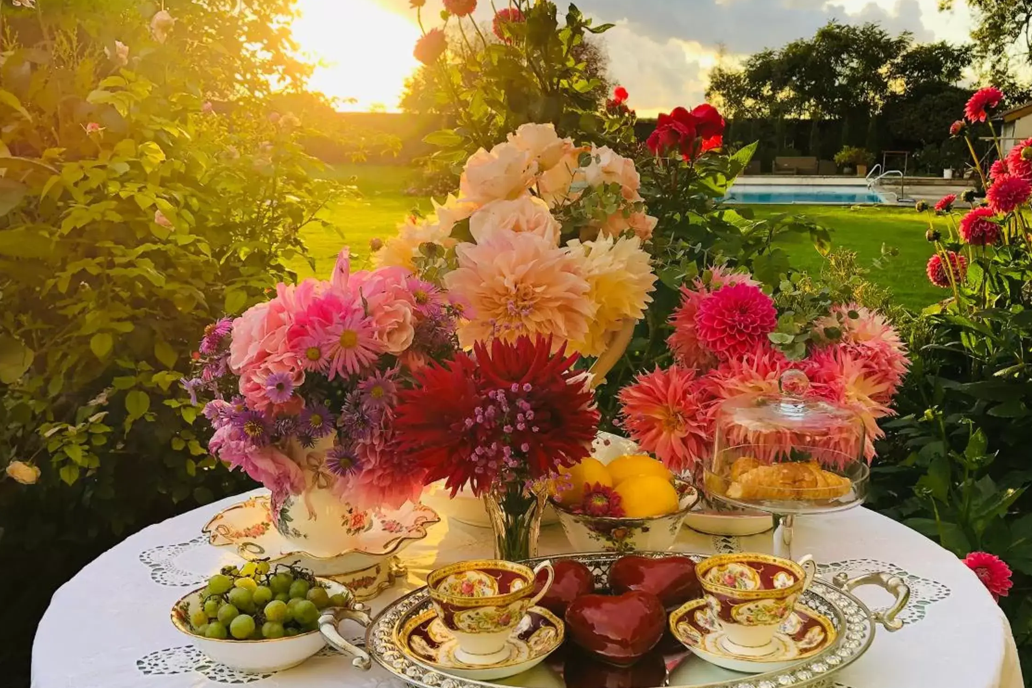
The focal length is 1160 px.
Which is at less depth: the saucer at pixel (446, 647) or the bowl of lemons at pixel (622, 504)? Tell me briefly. Closer: the saucer
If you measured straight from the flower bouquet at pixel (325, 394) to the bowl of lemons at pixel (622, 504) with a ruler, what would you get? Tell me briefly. Around 32.9 centimetres, point to point.
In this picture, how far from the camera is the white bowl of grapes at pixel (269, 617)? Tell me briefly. I'd estimate 98.4 centimetres.
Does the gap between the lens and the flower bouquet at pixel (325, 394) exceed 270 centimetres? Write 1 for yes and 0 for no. 0
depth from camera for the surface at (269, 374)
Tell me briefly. I'd estimate 104.6 centimetres.
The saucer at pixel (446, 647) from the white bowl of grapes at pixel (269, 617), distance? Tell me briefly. The distance is about 15.4 centimetres.
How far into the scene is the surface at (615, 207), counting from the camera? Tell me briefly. I'd estimate 130.8 centimetres.
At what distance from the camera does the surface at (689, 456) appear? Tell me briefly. Close to 128.1 centimetres.
